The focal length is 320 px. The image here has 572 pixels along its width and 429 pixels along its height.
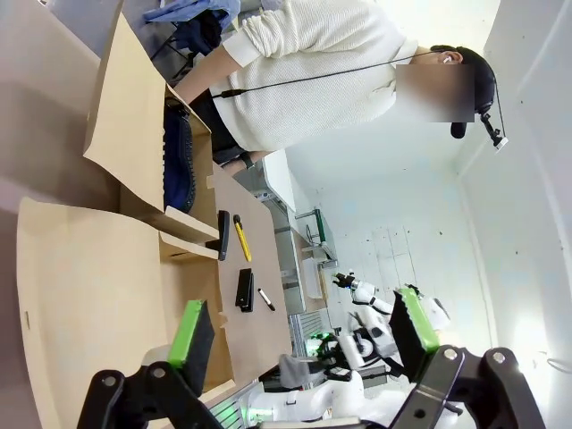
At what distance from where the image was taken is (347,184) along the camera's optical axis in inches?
158.69

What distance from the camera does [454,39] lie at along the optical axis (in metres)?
2.32

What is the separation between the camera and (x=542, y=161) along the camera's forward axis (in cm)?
203.1

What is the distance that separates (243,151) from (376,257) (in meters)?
2.95

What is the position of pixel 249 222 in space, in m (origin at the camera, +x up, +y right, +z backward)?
(-0.012, -0.117, -1.053)

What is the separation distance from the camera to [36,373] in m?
0.18

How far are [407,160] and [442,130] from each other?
0.60 metres

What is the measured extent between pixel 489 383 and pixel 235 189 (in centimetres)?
95.2

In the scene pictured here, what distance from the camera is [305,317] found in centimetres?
231.5

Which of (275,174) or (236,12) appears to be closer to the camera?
(275,174)

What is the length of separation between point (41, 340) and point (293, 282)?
209.4cm

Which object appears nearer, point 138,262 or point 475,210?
point 138,262

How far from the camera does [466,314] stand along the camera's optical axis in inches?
124.06

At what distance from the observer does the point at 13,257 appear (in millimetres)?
253

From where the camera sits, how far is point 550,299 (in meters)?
2.02

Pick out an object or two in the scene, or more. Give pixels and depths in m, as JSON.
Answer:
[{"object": "yellow knife", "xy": [241, 239], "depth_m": 0.939}, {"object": "box", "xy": [99, 286], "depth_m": 0.285}]

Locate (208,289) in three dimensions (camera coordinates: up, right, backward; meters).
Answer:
(-0.126, -0.139, -0.564)

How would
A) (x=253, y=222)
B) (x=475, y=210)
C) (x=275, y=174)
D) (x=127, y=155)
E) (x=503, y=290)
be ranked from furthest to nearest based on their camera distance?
(x=475, y=210)
(x=503, y=290)
(x=275, y=174)
(x=253, y=222)
(x=127, y=155)
